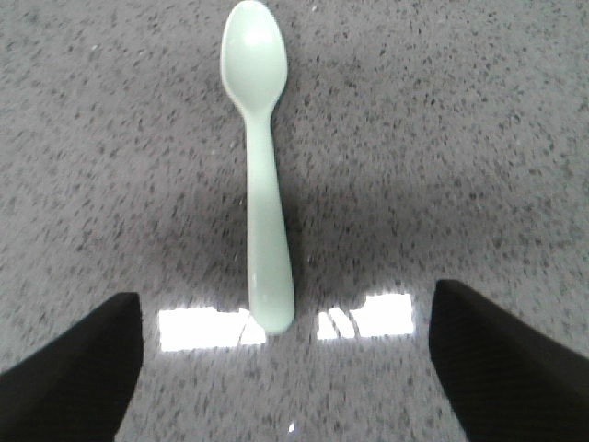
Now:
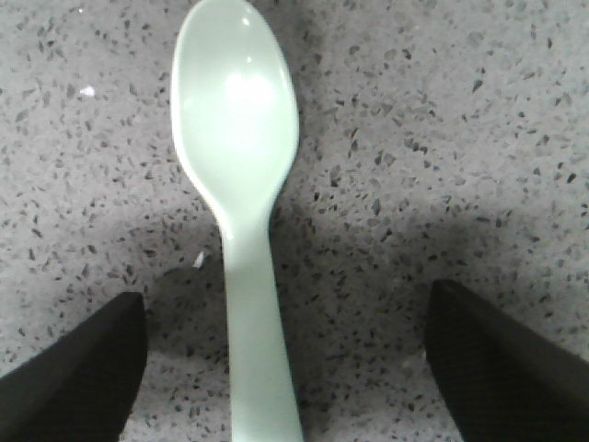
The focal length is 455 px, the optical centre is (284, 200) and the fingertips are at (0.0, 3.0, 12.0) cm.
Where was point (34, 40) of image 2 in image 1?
[146, 23]
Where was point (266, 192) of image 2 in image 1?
[270, 100]
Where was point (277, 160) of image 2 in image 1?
[276, 81]
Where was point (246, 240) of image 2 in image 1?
[258, 126]
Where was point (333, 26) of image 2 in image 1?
[307, 20]
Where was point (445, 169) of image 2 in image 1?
[366, 97]
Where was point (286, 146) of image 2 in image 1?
[280, 73]
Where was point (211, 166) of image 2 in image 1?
[239, 84]
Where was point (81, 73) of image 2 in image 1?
[170, 41]
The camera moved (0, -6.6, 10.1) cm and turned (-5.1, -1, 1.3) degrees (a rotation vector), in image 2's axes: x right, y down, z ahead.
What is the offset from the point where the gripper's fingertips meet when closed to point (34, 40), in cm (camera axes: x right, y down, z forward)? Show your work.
Match in image 1: (146, 23)
Lens distortion: small
Without the rotation = (146, 23) rotated by (5.1, 1, -1.3) degrees = (145, -21)
Parallax in x = 145 - 34 = 111 px
Pixels from centre = 145 - 284 = -139 px
Depth = (focal length * move right - pixels from centre * move ahead) / parallax = (455 * 0 - (-139) * 10.1) / 111 = (0 - (-1403.9)) / 111 = 1403.9 / 111 = 12.6 cm
Right of the camera = (x - centre x) * depth / focal length = (34 - 284) * 12.6 / 455 = -6.9 cm
Down from the camera = (y - centre y) * depth / focal length = (40 - 200) * 12.6 / 455 = -4.4 cm
From the fingertips = (right, down, depth) - fingertips = (-6.9, -4.4, 12.6) - (0.0, 3.0, 12.0) = (-6.9, -7.4, 0.6) cm
Would the fingertips close on that exact spot? no
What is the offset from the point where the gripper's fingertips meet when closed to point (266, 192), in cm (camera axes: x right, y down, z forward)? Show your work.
Match in image 1: (270, 100)
Lens distortion: small
Without the rotation = (270, 100) rotated by (5.1, 1, -1.3) degrees = (275, 57)
Parallax in y = 57 - 192 = -135 px
Pixels from centre = 57 - 200 = -143 px
Depth = (focal length * move down - pixels from centre * move ahead) / parallax = (455 * (-6.6) - (-143) * 10.1) / (-135) = (-3003 - (-1444.3)) / (-135) = -1558.7 / (-135) = 11.5 cm
Right of the camera = (x - centre x) * depth / focal length = (266 - 284) * 11.5 / 455 = -0.5 cm
Down from the camera = (y - centre y) * depth / focal length = (192 - 200) * 11.5 / 455 = -0.2 cm
From the fingertips = (right, down, depth) - fingertips = (-0.5, -0.2, 11.5) - (0.0, 3.0, 12.0) = (-0.5, -3.2, -0.5) cm
Would the fingertips close on that exact spot? no
